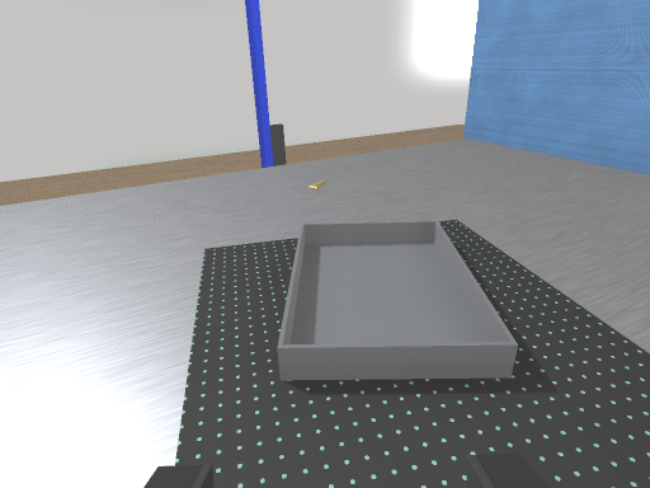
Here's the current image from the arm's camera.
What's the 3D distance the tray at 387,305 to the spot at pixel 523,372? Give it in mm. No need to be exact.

110 millimeters.

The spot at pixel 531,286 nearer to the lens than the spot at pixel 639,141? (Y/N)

Y.

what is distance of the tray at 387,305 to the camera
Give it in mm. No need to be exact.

331 millimeters.

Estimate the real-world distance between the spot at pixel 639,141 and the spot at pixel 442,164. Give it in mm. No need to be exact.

316 millimeters.

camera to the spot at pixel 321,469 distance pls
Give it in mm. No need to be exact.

204 millimeters.

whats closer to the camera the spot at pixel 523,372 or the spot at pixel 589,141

The spot at pixel 523,372.

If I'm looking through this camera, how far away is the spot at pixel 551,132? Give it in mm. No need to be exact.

795 millimeters.

